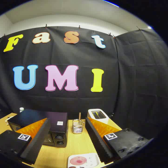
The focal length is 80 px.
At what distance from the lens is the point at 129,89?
87.8 cm

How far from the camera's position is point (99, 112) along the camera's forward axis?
55.7cm

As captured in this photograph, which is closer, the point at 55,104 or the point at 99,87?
the point at 55,104

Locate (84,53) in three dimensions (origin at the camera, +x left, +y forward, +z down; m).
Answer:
(-0.019, 0.866, -0.423)

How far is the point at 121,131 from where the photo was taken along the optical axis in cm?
7.2

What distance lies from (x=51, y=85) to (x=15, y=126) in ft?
1.959

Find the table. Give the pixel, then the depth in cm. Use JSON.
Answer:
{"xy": [78, 143], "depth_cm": 33.3}

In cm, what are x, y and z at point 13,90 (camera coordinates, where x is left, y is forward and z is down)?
(81.2, 59.8, 7.4)

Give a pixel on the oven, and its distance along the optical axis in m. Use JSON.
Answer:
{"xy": [55, 121], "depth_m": 0.336}

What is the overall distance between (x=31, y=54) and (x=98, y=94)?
3.211ft

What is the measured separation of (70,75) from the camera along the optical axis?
0.811 m

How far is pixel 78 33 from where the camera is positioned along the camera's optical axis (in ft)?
2.780

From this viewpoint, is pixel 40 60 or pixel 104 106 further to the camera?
pixel 104 106

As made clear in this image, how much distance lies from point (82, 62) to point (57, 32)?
62.5 cm

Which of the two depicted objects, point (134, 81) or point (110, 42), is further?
point (110, 42)

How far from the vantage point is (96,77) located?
35.78 inches

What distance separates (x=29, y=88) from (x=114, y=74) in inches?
42.43

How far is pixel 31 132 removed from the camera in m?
0.067

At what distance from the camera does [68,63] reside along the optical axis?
2.638 feet
